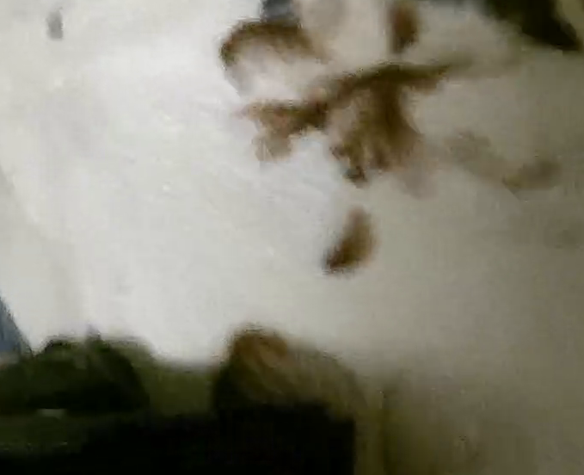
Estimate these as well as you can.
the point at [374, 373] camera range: 3.8 inches
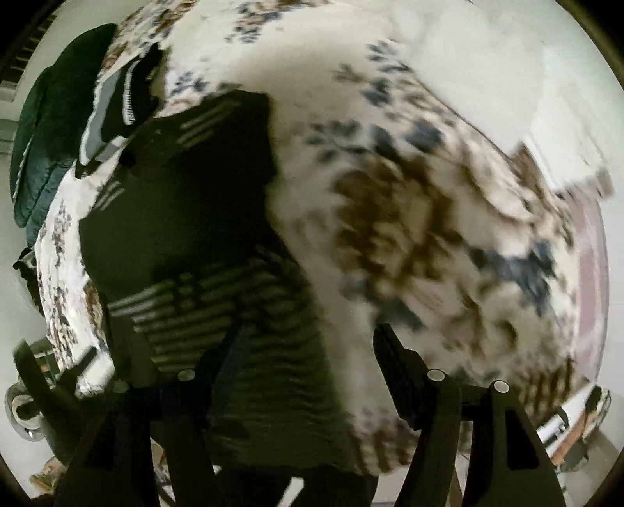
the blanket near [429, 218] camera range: 9.8 inches
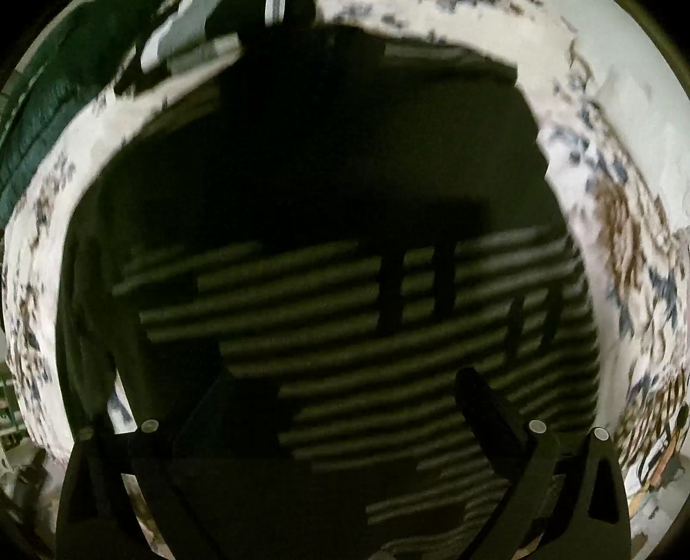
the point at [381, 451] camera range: 5.6 inches
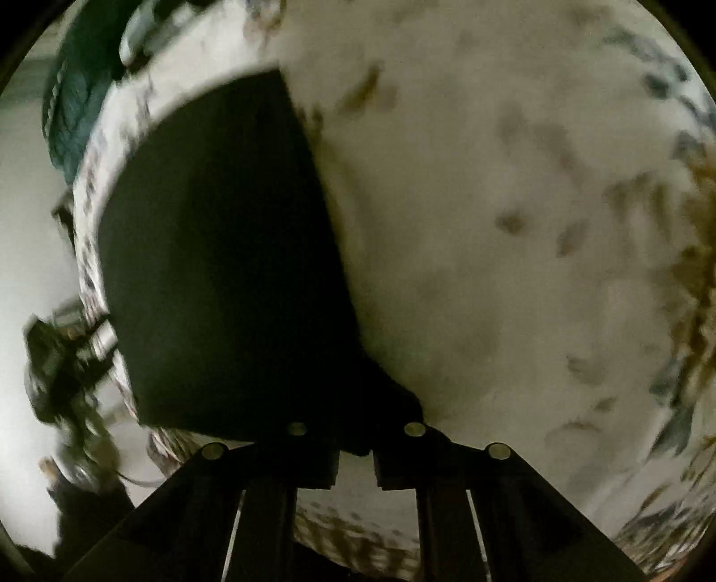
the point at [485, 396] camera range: 3.3 inches
